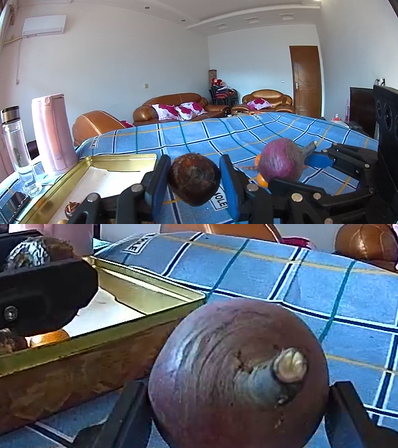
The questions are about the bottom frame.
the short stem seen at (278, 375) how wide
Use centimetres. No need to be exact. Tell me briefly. To grasp the short stem seen at (278, 375), the gripper must open about 1 cm.
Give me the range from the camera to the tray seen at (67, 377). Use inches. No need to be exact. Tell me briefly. The distance from the camera to the tray seen at (67, 377) is 10 in.
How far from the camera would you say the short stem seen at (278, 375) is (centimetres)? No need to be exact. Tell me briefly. The short stem seen at (278, 375) sits 9 cm from the camera.
